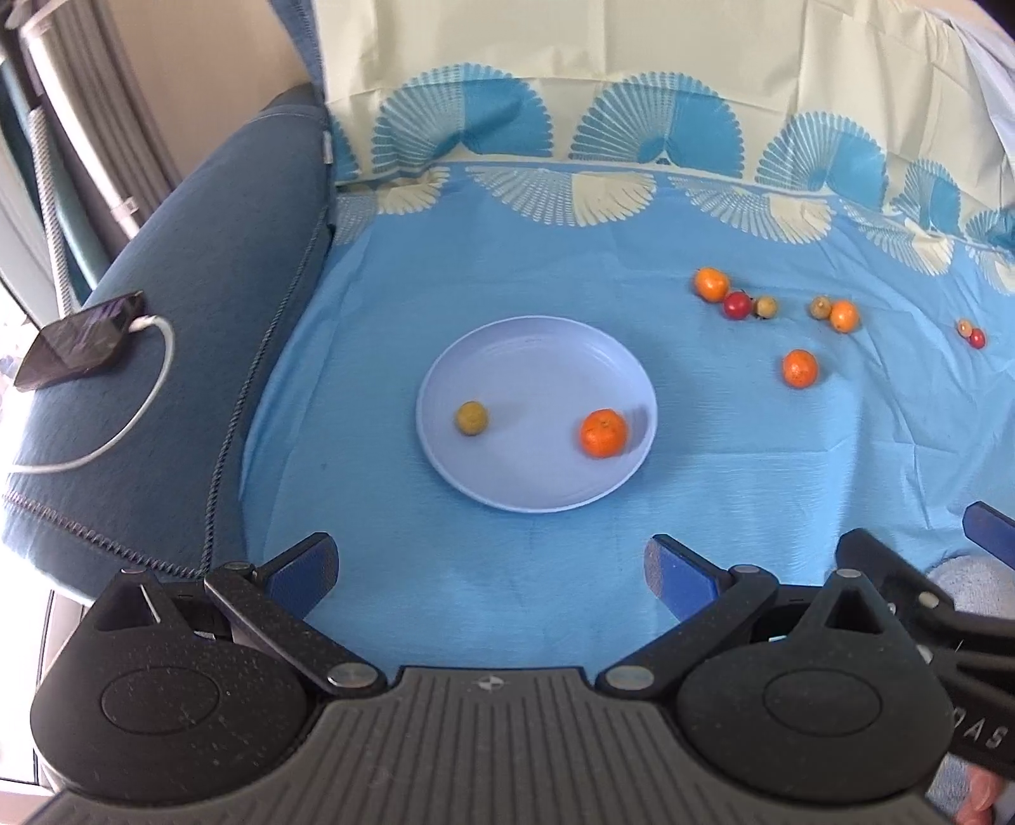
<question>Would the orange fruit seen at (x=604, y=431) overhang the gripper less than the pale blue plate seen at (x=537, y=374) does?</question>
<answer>yes</answer>
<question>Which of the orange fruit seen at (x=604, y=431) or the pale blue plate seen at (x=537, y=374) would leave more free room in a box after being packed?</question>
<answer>the orange fruit</answer>
